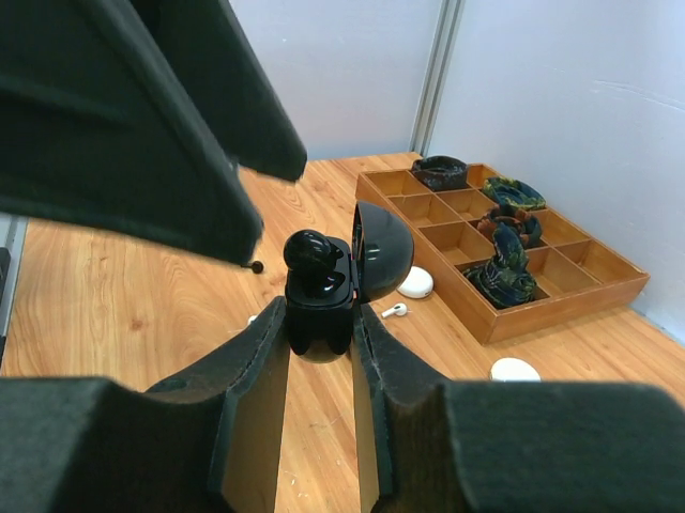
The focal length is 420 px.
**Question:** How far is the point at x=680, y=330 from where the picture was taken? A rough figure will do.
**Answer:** 0.53 meters

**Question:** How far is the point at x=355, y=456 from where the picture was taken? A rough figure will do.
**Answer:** 0.35 meters

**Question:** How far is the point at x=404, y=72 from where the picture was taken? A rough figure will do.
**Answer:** 0.83 meters

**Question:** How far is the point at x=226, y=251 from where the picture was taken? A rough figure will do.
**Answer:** 0.09 meters

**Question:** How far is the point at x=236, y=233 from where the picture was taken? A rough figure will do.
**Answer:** 0.09 meters

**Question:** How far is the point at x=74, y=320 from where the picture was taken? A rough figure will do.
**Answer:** 0.43 meters

